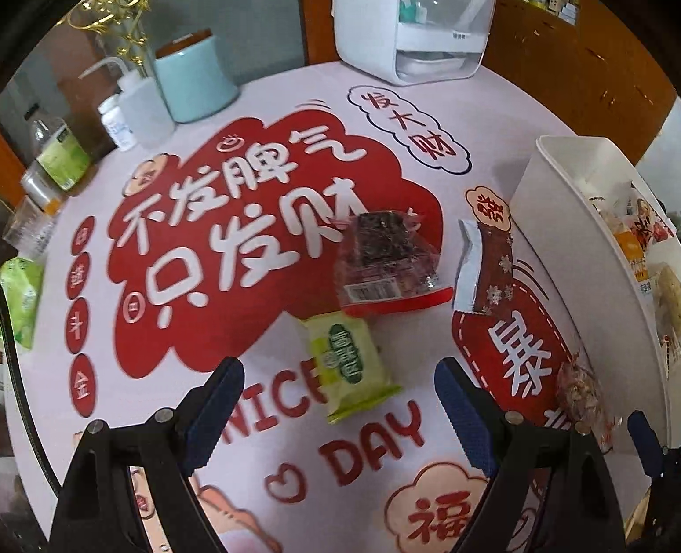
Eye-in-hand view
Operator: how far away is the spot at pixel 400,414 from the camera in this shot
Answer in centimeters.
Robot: approximately 15.8 centimeters
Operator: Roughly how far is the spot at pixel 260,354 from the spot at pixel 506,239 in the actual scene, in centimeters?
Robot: approximately 21.9 centimeters
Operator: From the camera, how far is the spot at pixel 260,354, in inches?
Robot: approximately 6.9 inches
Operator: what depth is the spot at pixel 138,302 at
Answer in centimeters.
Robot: approximately 19.4 centimeters
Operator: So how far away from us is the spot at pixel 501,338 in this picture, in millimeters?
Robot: approximately 178 millimeters
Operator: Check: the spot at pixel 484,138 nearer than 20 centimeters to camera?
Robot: no
